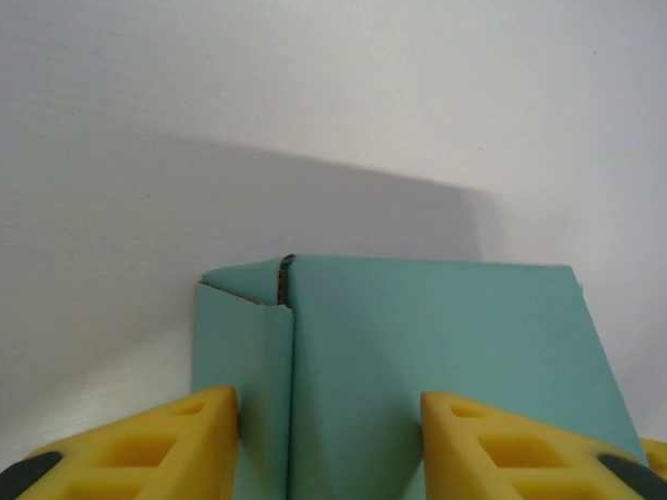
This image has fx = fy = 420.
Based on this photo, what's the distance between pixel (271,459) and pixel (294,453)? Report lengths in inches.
roughly 0.2 inches
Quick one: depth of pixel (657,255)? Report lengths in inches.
roughly 18.3 inches
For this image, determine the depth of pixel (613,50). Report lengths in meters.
roughly 0.329 meters
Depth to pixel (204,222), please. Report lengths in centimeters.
roughly 12.0 centimeters
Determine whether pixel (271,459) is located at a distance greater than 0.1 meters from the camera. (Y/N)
N
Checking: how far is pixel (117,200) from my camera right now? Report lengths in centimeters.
roughly 10.5 centimeters
